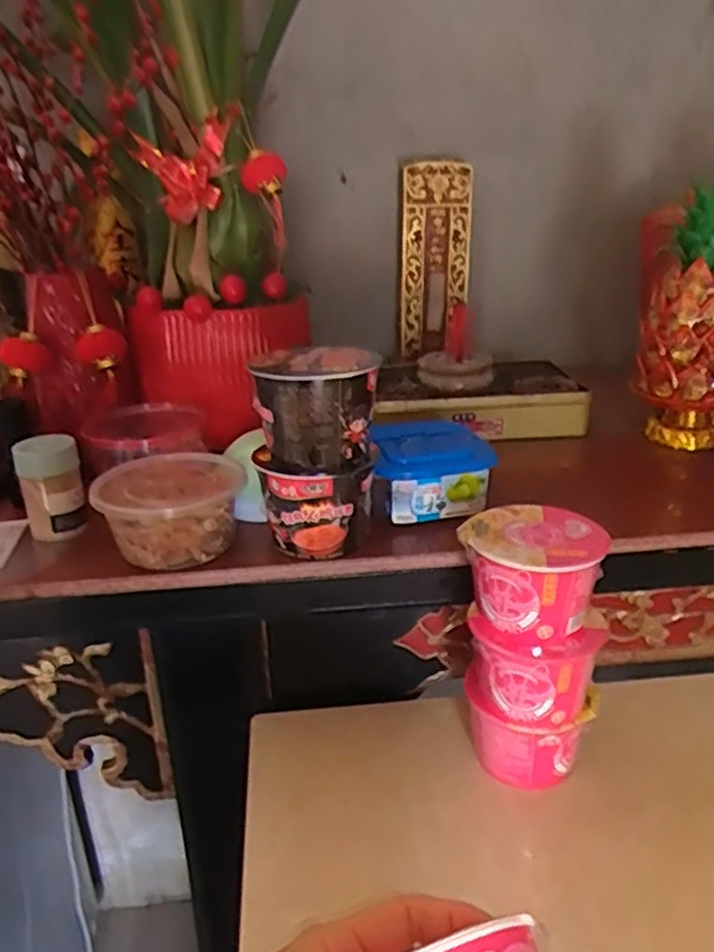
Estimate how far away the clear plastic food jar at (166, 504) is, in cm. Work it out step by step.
Edges: (89, 490), (240, 490)
Actual span ≈ 12.2 cm
Span in pixels = 240 - 89 = 151 px
Focal length ≈ 720 px
Depth = focal length * actual span / span in pixels = 720 * 12.2 / 151 = 58.2 cm
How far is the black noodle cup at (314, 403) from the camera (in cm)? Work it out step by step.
Edges: (248, 369), (379, 369)
Actual span ≈ 9.9 cm
Span in pixels = 379 - 248 = 131 px
Depth = focal length * actual span / span in pixels = 720 * 9.9 / 131 = 54.4 cm
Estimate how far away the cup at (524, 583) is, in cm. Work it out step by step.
Edges: (458, 539), (611, 539)
Actual span ≈ 11.1 cm
Span in pixels = 611 - 458 = 153 px
Depth = focal length * actual span / span in pixels = 720 * 11.1 / 153 = 52.2 cm
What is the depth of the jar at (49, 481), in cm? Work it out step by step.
Edges: (42, 435), (60, 541)
Actual span ≈ 9.0 cm
Span in pixels = sqrt((60 - 42)^2 + (541 - 435)^2) = 108 px
Depth = focal length * actual span / span in pixels = 720 * 9.0 / 108 = 60.0 cm
